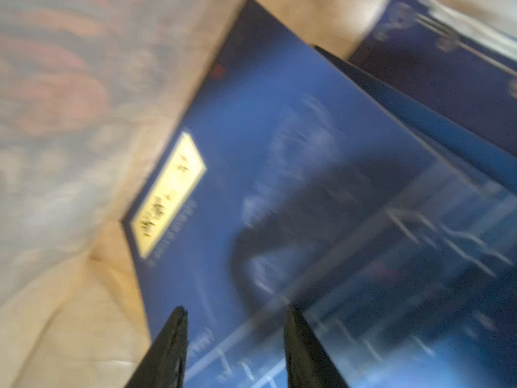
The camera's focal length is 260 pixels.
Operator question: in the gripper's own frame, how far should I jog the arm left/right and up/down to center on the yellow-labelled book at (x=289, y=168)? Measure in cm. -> 2 right, then 4 up
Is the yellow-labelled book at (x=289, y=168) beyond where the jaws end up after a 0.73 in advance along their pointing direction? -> Yes.
